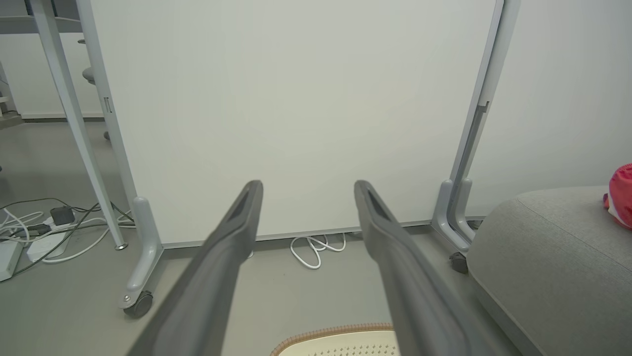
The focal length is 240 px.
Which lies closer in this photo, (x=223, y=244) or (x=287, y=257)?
(x=223, y=244)

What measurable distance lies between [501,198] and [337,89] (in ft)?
2.581

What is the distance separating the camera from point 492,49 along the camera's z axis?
672 mm

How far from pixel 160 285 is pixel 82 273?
27.1 cm

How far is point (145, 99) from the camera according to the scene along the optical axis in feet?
1.874

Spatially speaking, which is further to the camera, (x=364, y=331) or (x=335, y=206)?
(x=335, y=206)

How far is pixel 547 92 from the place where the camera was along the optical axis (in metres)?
0.749

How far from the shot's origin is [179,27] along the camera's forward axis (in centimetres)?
52.7

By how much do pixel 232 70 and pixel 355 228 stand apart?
0.620 m

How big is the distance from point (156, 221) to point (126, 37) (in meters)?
0.488

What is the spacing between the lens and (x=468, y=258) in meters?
0.634

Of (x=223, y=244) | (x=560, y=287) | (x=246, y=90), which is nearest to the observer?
(x=223, y=244)

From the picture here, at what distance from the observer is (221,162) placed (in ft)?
2.186

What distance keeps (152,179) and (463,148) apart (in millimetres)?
950

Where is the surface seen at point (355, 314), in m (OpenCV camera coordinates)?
(0.105, 0.385, 0.633)

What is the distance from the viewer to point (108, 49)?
51.7 cm

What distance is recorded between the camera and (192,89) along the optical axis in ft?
1.907

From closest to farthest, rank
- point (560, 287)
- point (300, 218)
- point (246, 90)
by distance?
point (560, 287), point (246, 90), point (300, 218)

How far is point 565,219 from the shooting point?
443 millimetres

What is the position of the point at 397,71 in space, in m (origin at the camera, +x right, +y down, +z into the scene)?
(0.220, -0.264, 0.649)

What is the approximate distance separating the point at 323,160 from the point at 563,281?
1.858 feet

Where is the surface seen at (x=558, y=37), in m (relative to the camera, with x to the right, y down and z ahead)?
(0.724, -0.393, 0.677)

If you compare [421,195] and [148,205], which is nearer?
[148,205]
